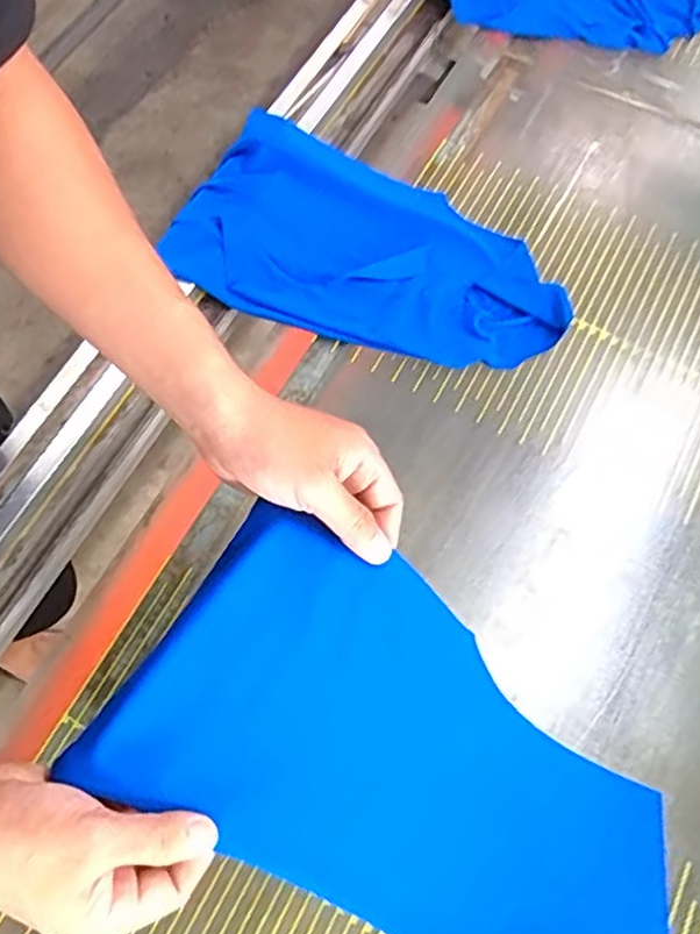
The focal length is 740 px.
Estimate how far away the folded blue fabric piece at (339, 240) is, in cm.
67.7
